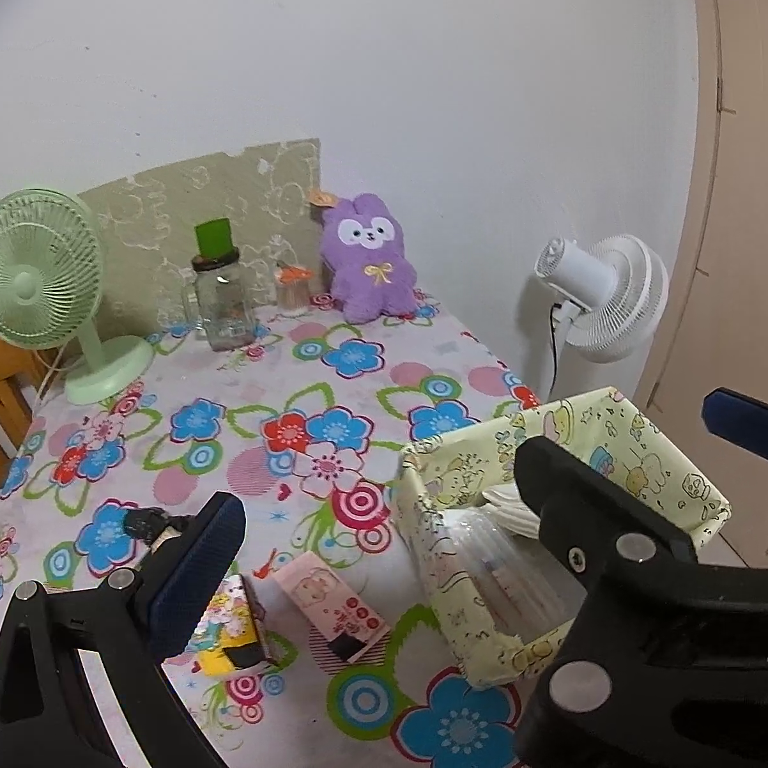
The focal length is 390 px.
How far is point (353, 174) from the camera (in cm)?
59.7
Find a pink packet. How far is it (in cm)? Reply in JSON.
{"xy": [350, 628], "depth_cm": 23.3}
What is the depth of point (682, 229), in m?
0.92
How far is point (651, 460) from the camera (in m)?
0.26
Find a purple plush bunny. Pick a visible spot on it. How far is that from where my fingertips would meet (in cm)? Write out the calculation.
Where the fingertips would meet: at (405, 486), depth ≈ 13.1 cm
Purple plush bunny: at (361, 244), depth ≈ 56.8 cm
Forward = object depth - fingertip depth = 56.8 - 13.1 = 43.7 cm
Right of the fingertips ≈ -6.8 cm
Down from the fingertips ≈ -24.6 cm
Distance = √(forward² + right² + down²) = √(43.7² + (-6.8)² + (-24.6)²) = 50.6 cm
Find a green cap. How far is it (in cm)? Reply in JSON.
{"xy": [215, 232], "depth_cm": 45.4}
